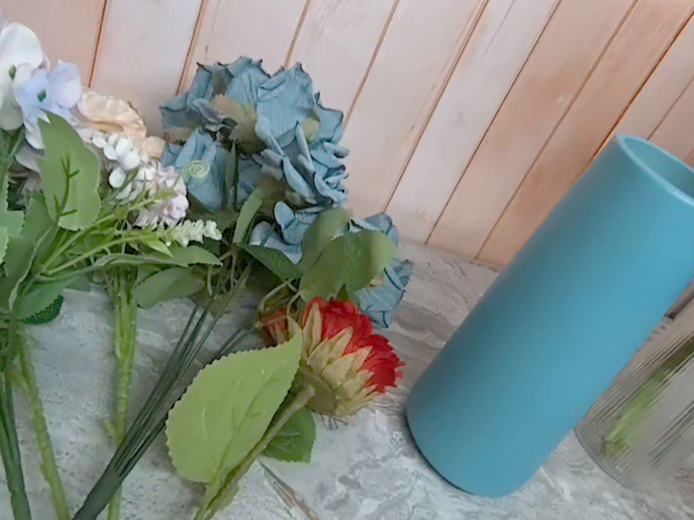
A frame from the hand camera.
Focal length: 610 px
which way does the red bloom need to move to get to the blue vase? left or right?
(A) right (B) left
(A)
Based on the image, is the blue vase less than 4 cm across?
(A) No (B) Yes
(A)
